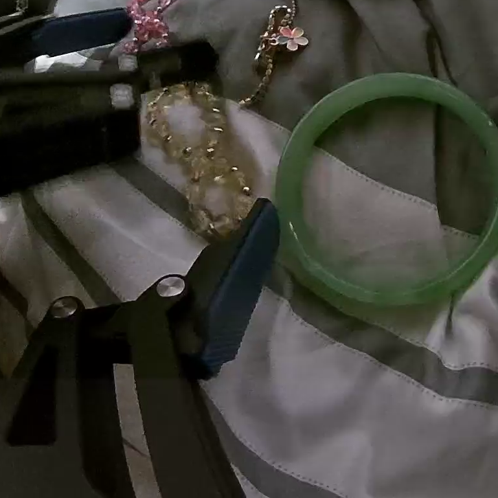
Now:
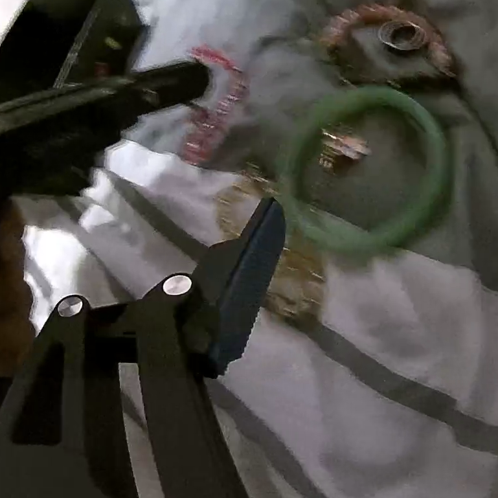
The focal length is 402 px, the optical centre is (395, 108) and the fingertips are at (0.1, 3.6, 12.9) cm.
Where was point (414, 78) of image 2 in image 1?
out of view
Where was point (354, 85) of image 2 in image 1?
out of view
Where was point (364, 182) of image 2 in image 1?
[304, 84]
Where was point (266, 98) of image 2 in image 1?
out of view
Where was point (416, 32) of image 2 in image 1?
out of view
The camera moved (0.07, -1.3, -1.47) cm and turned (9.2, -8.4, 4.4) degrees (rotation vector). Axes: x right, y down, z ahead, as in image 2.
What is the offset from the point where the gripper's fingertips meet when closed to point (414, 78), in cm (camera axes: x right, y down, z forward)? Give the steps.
Same point in image 1: out of view, so can't triangulate
Estimated depth ≈ 18.2 cm
Right of the camera = (x − centre x) × depth ÷ focal length = (414 − 395) × 18.2 ÷ 402 = 0.9 cm
Down from the camera = (y − centre y) × depth ÷ focal length = (78 − 108) × 18.2 ÷ 402 = -1.4 cm
Offset = (right, down, depth) − fingertips = (0.9, -1.4, 18.2) − (0.1, 3.6, 12.9) = (0.8, -5.0, 5.3) cm
Between the fingers? no
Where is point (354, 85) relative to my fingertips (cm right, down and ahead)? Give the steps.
Same point in image 1: out of view, so can't triangulate
Estimated depth ≈ 19.4 cm
Right of the camera = (x − centre x) × depth ÷ focal length = (354 − 395) × 19.4 ÷ 402 = -2.0 cm
Down from the camera = (y − centre y) × depth ÷ focal length = (85 − 108) × 19.4 ÷ 402 = -1.1 cm
Offset = (right, down, depth) − fingertips = (-2.0, -1.1, 19.4) − (0.1, 3.6, 12.9) = (-2.1, -4.7, 6.5) cm
Between the fingers? no
